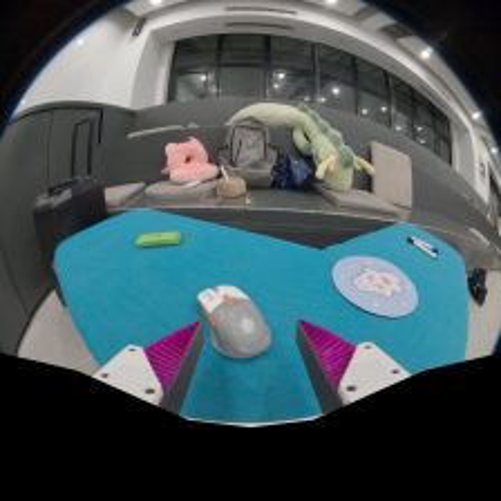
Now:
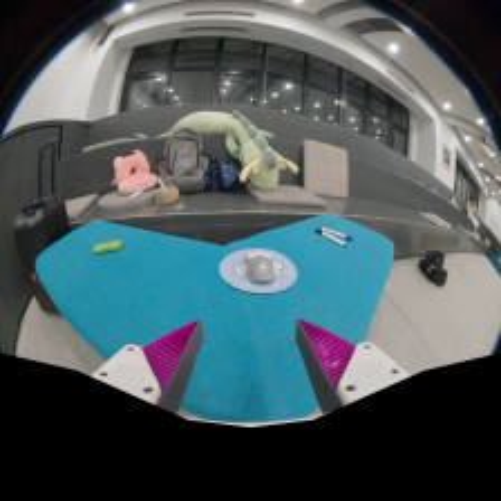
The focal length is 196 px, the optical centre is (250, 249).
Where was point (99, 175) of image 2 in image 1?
[147, 163]
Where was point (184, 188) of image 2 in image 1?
[250, 182]
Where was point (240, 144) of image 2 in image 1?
[310, 139]
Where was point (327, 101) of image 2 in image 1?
[379, 106]
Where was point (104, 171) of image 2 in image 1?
[152, 158]
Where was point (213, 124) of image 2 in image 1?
[279, 116]
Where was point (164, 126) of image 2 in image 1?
[219, 118]
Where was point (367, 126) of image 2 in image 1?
[416, 134]
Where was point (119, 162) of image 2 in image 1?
[172, 148]
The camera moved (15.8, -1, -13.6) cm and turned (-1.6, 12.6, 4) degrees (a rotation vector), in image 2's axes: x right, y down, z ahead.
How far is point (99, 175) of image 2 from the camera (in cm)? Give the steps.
Match in image 1: (147, 163)
Lens distortion: too large to triangulate
Depth ≈ 107.0 cm
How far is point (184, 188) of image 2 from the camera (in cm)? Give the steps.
Match in image 1: (250, 182)
Lens distortion: too large to triangulate
Depth ≈ 114.4 cm
